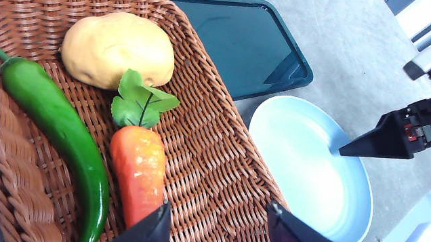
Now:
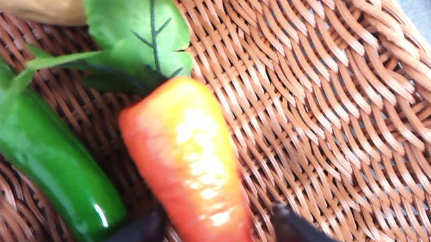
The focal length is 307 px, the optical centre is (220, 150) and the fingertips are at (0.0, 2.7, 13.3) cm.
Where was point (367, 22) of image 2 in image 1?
[231, 123]
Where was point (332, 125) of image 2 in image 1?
[213, 166]
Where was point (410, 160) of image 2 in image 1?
[243, 184]
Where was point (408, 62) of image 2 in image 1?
[244, 140]
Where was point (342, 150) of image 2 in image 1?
[216, 180]
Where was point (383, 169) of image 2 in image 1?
[232, 190]
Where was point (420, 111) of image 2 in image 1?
[247, 161]
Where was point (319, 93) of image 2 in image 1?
[208, 151]
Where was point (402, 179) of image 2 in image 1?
[241, 195]
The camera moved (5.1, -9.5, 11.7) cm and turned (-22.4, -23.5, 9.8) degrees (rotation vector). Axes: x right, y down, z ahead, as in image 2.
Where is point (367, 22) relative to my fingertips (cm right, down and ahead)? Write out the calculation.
Match in image 1: (231, 123)
Lens distortion: small
Without the rotation = (231, 123) rotated by (22.4, 23.5, -9.8) degrees = (360, -36)
Shift in y = -36 - 22 = -58 px
Pixels from centre = -36 - 150 = -186 px
Depth = (focal length * move down - pixels from centre * move ahead) / shift = (307 * (-9.5) - (-186) * 11.7) / (-58) = (-2916.5 - (-2176.2)) / (-58) = -740.3 / (-58) = 12.8 cm
Right of the camera = (x - centre x) * depth / focal length = (367 - 220) * 12.8 / 307 = 6.1 cm
Down from the camera = (y - centre y) * depth / focal length = (22 - 150) * 12.8 / 307 = -5.3 cm
From the fingertips = (right, down, depth) - fingertips = (6.1, -5.3, 12.8) - (0.0, 2.7, 13.3) = (6.1, -8.0, -0.5) cm
Between the fingers? no
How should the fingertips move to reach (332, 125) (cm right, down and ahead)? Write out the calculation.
Match in image 1: (213, 166)
Lens distortion: small
Without the rotation = (213, 166) rotated by (22.4, 23.5, -9.8) degrees = (342, 26)
Shift in y = 26 - 125 = -99 px
Pixels from centre = 26 - 150 = -124 px
Depth = (focal length * move down - pixels from centre * move ahead) / shift = (307 * (-9.5) - (-124) * 11.7) / (-99) = (-2916.5 - (-1450.8)) / (-99) = -1465.7 / (-99) = 14.8 cm
Right of the camera = (x - centre x) * depth / focal length = (332 - 220) * 14.8 / 307 = 5.4 cm
Down from the camera = (y - centre y) * depth / focal length = (125 - 150) * 14.8 / 307 = -1.2 cm
From the fingertips = (right, down, depth) - fingertips = (5.4, -1.2, 14.8) - (0.0, 2.7, 13.3) = (5.4, -3.9, 1.5) cm
Between the fingers? no
